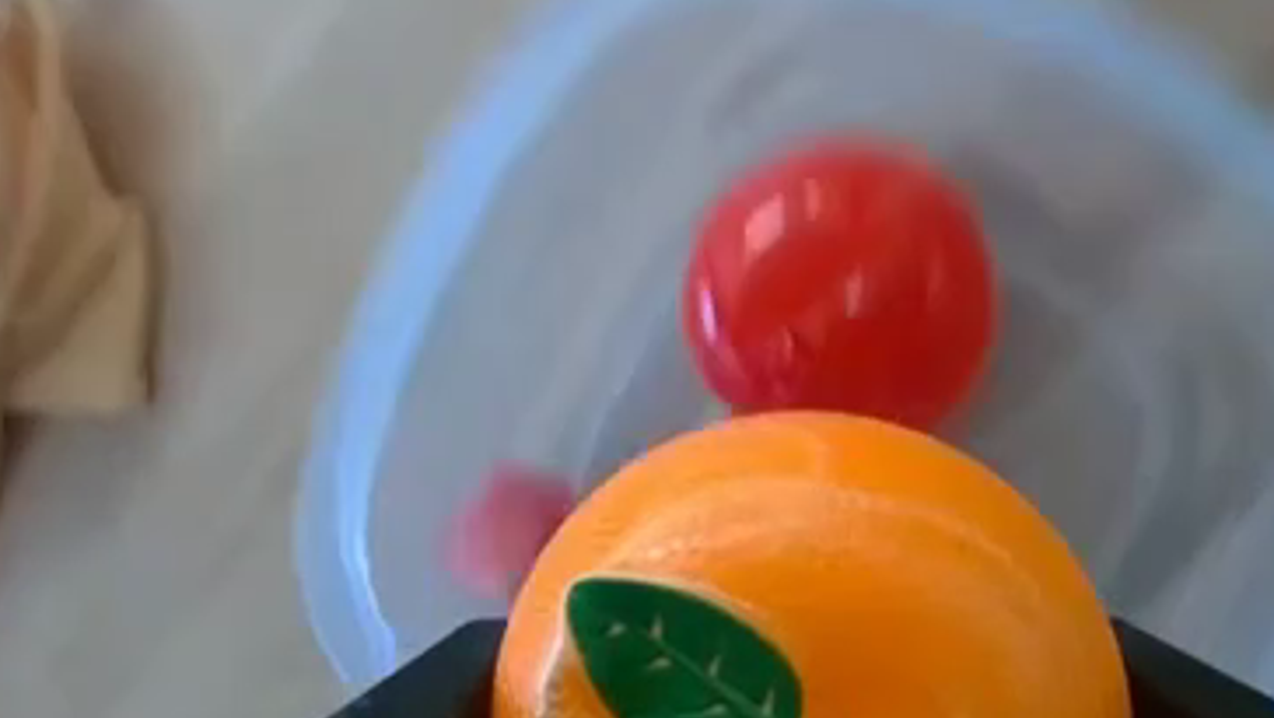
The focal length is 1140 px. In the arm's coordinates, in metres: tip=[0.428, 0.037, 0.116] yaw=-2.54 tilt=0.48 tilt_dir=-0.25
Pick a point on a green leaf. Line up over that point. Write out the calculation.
Green leaf: pixel (691, 681)
Where the gripper would land: (817, 682)
Error right in the picture ≈ 0.000 m
Error up in the picture ≈ 0.005 m
Picture right, in the arm's axes = (cos(yaw), sin(yaw)) = (cos(-2.54), sin(-2.54)) = (-0.824, -0.566)
Picture up, in the arm's axes = (-sin(yaw), cos(yaw)) = (0.566, -0.824)
Move = error right × picture right + error up × picture up = 0.000 × (-0.824, -0.566) + 0.005 × (0.566, -0.824) = (0.003, -0.004) m
Goal = tip + move = (0.428, 0.037) + (0.003, -0.004) = (0.431, 0.033) m
Distance to move = √(0.003² + (-0.004)²) = 0.005 m
Already lined up (within 0.02 m)? 0.005 < 0.02, so yes
